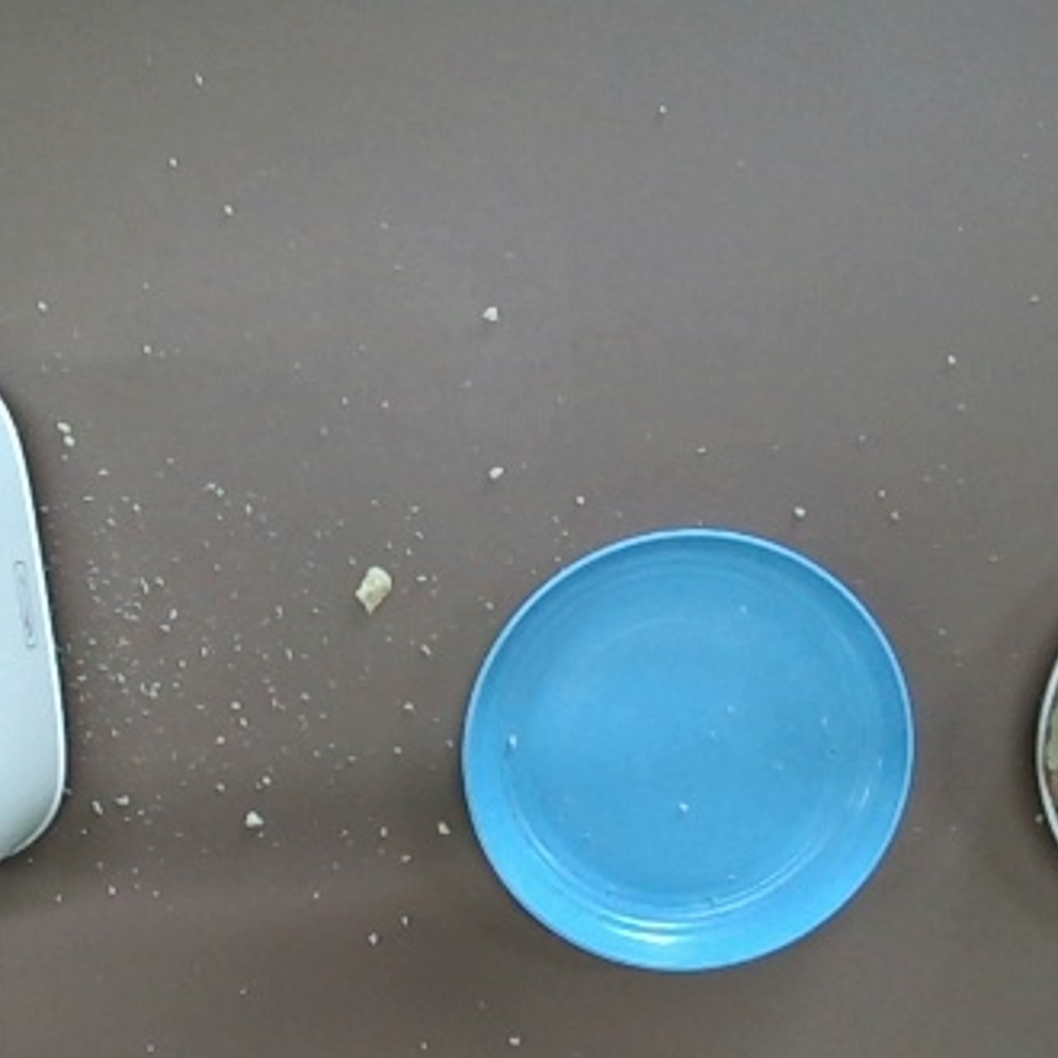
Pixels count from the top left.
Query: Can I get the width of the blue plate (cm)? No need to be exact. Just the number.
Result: 20
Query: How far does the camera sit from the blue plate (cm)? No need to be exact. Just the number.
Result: 56
